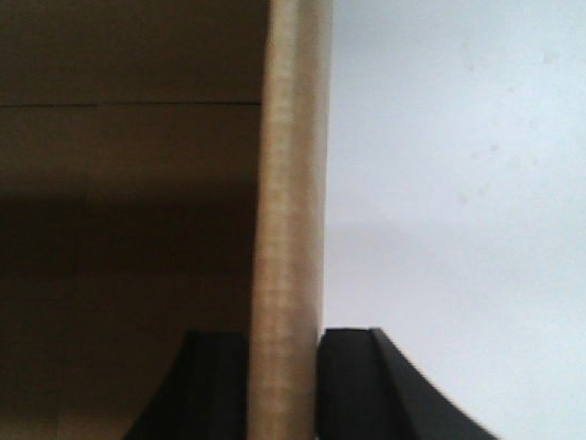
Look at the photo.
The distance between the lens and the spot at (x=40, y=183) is 35.7 centimetres.
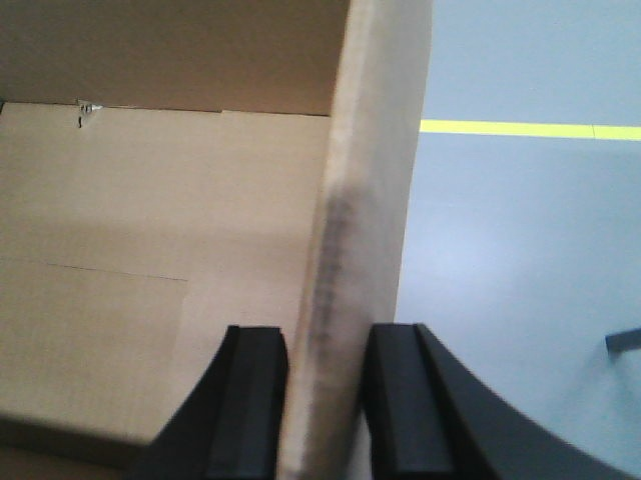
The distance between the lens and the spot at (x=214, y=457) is 7.2 centimetres.
